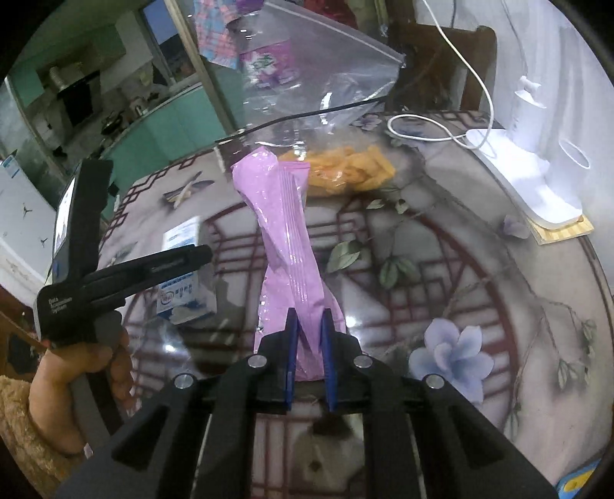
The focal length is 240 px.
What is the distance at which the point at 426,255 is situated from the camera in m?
0.20

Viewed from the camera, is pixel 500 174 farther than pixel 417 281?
Yes

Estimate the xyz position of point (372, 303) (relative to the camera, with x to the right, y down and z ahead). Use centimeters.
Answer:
(5.3, 3.6, 18.8)

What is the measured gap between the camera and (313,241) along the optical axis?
0.780 ft

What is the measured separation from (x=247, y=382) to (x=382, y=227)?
200 millimetres

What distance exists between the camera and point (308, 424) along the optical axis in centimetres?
14.5

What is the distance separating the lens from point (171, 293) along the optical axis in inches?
7.53

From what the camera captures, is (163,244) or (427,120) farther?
(427,120)

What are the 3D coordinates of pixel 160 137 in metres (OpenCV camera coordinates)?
(-1.659, -1.362, 2.023)

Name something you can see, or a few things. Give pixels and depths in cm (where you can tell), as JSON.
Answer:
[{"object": "pink wrapper", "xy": [284, 238], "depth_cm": 12.4}, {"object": "white appliance", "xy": [537, 161]}]

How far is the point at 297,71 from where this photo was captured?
0.21 meters

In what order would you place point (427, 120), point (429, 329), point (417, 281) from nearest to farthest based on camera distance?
point (429, 329) → point (417, 281) → point (427, 120)

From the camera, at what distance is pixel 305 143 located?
0.769 ft

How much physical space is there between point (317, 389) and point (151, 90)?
11.068ft

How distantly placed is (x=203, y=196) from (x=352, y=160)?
0.781 ft

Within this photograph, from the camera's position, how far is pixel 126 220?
387 mm

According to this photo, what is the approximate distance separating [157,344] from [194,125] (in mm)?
2564

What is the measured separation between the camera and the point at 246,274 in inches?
9.20
